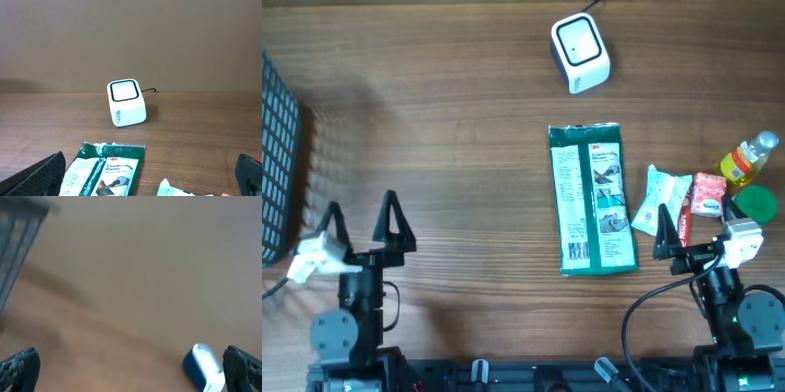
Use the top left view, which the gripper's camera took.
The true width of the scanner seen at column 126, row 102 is 9 centimeters.
